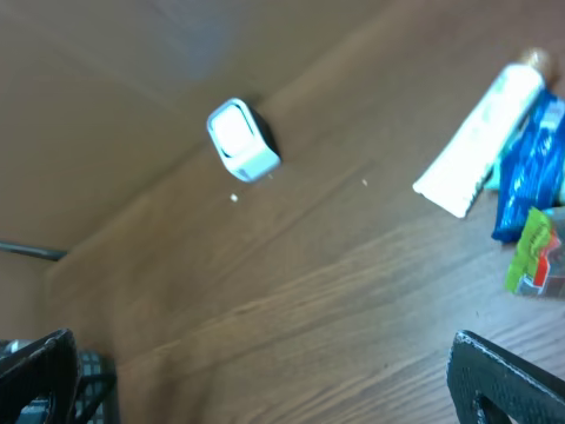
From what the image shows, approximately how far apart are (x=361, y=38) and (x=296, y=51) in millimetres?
119

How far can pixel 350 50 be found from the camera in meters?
0.69

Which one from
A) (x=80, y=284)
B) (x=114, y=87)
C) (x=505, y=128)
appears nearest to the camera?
(x=505, y=128)

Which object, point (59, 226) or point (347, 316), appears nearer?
point (347, 316)

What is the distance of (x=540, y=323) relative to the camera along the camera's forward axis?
43.1cm

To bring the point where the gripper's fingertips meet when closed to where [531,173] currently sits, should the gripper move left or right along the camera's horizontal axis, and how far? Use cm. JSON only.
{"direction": "right", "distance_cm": 27.5}

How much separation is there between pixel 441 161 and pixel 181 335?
549mm

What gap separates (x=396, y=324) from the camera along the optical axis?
0.51 meters

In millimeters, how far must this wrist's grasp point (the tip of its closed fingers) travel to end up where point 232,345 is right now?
598

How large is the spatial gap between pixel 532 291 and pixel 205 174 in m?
0.61

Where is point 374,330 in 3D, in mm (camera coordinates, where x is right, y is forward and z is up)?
(125, 527, -161)

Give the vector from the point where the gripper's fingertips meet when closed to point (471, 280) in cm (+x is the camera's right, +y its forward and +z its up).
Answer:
(23.6, 38.5, -5.0)

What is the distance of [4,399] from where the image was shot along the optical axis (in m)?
0.07

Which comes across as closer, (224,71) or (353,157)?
(353,157)

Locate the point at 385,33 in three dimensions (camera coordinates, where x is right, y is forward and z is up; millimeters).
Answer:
(174, 655, 303)

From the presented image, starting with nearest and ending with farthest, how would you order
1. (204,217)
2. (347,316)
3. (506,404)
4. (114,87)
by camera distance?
1. (506,404)
2. (347,316)
3. (114,87)
4. (204,217)

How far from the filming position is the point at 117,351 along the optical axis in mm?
823

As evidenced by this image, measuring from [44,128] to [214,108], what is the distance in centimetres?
33.2

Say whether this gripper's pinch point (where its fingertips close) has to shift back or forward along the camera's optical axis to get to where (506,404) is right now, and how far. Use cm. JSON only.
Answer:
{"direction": "back", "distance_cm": 1.8}

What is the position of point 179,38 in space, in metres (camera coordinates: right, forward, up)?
(-0.171, 0.621, 0.288)

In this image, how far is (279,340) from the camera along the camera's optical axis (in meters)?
0.60

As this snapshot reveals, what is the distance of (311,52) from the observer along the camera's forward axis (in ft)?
2.35

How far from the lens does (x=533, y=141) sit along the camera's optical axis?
1.432ft

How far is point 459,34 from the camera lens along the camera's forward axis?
57.9cm

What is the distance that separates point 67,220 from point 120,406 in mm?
499

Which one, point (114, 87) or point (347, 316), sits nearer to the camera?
point (347, 316)

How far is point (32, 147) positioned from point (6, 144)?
4.4cm
